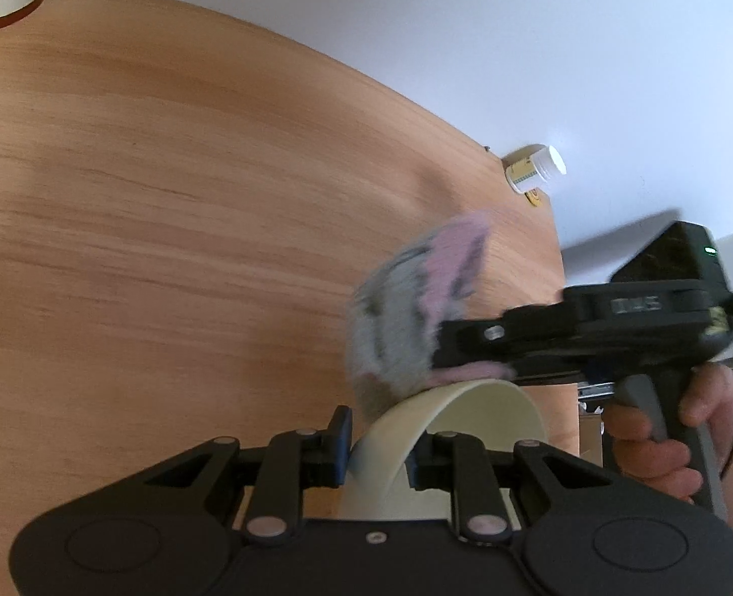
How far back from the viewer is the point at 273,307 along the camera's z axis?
0.226m

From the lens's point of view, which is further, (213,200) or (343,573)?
(213,200)

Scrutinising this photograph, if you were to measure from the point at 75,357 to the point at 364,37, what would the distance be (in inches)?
13.11

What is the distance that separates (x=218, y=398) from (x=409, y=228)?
0.661ft

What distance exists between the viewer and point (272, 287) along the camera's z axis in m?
0.229

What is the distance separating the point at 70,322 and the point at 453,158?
1.216 feet

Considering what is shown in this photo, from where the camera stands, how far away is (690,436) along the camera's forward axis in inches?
4.70

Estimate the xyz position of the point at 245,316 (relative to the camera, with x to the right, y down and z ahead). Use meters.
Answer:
(-0.071, 0.010, 0.214)

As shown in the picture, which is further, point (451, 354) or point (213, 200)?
point (213, 200)

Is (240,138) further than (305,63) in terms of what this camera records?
No

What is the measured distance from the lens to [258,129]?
0.812 ft

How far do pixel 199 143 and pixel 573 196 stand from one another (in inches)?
20.34

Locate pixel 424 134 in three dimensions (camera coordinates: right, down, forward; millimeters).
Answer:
(58, -167, 359)

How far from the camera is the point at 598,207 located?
52.4cm

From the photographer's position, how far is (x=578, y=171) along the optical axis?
1.465ft

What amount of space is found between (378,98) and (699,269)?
310mm

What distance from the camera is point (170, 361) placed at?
0.182 metres

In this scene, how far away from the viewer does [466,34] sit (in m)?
0.273

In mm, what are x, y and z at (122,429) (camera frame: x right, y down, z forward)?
(-127, 65, 157)

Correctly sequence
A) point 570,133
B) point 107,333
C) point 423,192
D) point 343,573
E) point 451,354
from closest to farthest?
point 343,573 → point 451,354 → point 107,333 → point 423,192 → point 570,133

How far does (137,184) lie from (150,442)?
147 millimetres

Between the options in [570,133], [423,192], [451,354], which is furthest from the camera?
[570,133]

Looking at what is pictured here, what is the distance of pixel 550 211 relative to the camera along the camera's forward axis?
497 millimetres
